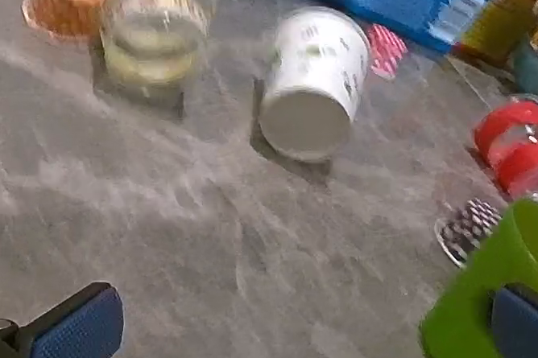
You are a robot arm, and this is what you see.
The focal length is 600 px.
So how far is the red-banded jar at pixel (520, 137) from the white paper cup at pixel (315, 81), in meters? Reply in plain English. -> I'd say 0.234 m.
Compute the depth of the white paper cup in camera coordinates. Measure in meters. Reply in plain English. -> Depth: 0.323 m.
I'm about to grab the white paper cup. How wide is it, in meters? Reply in plain English. -> Roughly 0.056 m.
depth of the red-banded jar
Measure in meters. Reply in plain English. -> 0.477 m from the camera.
